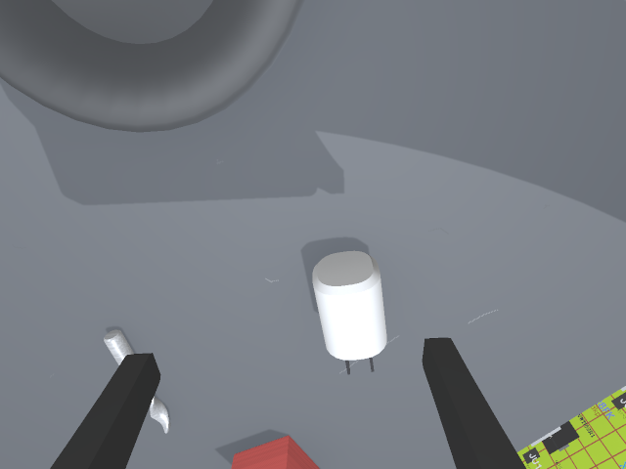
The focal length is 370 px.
How far off is the plug near [350, 306] from whoever took this picture (metres)? 0.163
Which has the larger distance to the camera, the spot at [376, 414] or the spot at [439, 31]? spot at [376, 414]
Quick one: depth of the spot at [136, 8] (metres)? 0.139
Find the distance between the spot at [297, 151] and the camera. Report lengths in metres. 0.167
Say the depth of the spot at [130, 171]. Report lengths in metres. 0.173
How far off is the spot at [509, 182] from whoever took this picture (metres)? 0.172
